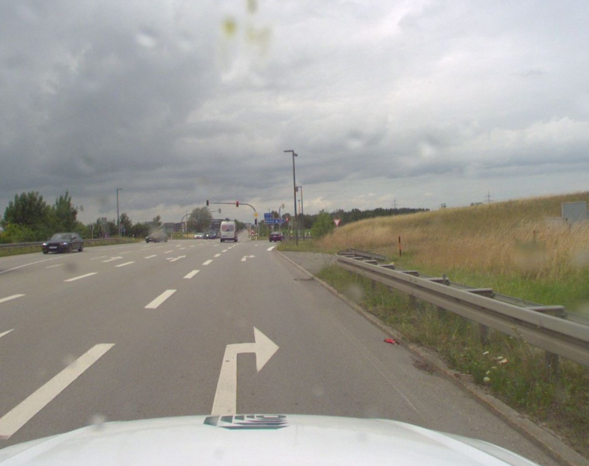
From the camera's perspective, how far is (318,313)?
939 centimetres

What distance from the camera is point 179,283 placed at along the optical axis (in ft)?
48.3

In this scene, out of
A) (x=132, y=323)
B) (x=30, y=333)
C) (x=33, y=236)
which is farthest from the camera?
(x=33, y=236)

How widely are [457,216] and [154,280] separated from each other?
36.7 metres

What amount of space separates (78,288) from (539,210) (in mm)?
35228

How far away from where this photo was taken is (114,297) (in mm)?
11616

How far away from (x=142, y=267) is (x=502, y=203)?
41797 millimetres

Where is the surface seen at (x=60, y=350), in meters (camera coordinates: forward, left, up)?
(6.28, 3.08, -1.52)

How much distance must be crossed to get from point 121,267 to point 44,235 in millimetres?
32499

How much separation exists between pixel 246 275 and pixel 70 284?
5.79m

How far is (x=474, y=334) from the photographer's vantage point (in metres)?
6.59

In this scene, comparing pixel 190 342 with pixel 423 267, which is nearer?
pixel 190 342

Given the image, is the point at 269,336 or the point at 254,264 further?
the point at 254,264

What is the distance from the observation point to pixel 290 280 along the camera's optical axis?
15.6 meters

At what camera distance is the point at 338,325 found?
823 cm

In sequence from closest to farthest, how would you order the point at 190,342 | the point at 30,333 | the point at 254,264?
the point at 190,342 → the point at 30,333 → the point at 254,264

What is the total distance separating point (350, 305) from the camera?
9815 mm

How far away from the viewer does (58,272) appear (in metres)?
19.0

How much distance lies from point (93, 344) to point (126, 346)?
0.54 m

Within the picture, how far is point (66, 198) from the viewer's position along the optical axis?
183 feet

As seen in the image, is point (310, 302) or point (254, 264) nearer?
point (310, 302)

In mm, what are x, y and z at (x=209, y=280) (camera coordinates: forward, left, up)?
(15512, 2723, -1466)

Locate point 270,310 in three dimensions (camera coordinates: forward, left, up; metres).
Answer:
(9.77, 0.54, -1.47)
